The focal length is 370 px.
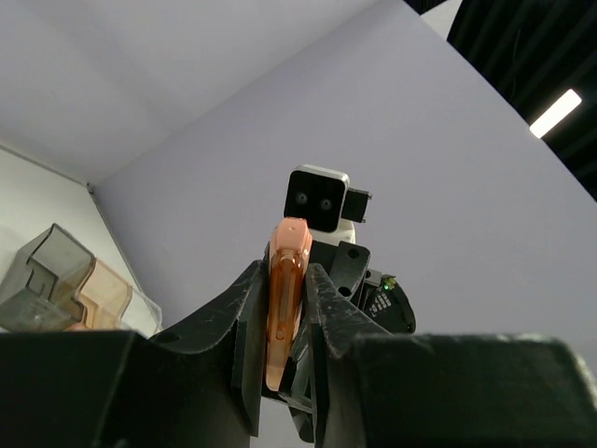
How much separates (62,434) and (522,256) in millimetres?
869

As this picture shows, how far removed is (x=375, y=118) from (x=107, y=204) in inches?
27.45

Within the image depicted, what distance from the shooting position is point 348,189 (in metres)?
0.260

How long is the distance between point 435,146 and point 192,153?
1.915 feet

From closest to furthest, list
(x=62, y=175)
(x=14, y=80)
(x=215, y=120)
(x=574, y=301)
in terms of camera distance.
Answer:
1. (x=14, y=80)
2. (x=574, y=301)
3. (x=62, y=175)
4. (x=215, y=120)

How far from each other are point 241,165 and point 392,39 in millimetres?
485

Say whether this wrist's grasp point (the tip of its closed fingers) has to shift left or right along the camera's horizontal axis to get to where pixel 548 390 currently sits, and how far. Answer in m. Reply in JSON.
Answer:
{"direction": "right", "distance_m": 0.028}

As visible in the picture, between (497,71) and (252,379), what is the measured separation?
3647mm

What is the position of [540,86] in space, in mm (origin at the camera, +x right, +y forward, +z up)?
(1834, 2766, 1096)

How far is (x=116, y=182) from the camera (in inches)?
36.54

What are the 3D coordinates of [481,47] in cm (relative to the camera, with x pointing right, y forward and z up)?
(151.8, 303.7, 153.2)

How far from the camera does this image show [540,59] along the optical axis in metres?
2.681

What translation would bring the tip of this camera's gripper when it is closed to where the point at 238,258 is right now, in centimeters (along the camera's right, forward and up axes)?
(-14.0, 69.9, -5.0)

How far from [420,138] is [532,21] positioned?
257.9 centimetres

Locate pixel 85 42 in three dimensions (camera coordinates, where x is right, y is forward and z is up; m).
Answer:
(-0.370, 0.619, 0.320)

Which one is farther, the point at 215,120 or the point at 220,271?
the point at 215,120

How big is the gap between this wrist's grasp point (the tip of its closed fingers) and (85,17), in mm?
660

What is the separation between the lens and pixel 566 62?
8.222ft

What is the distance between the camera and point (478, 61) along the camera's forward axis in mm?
3128

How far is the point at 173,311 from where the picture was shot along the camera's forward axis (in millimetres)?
843

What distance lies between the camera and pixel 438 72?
85.8 cm

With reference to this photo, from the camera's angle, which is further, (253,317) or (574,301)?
(574,301)

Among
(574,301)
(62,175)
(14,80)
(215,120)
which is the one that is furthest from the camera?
(215,120)

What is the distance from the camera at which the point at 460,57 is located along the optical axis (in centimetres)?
85.8

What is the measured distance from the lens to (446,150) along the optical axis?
0.818 metres

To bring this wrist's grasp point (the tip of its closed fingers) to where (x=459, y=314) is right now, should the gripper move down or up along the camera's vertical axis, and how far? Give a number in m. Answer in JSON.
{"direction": "down", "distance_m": 0.158}
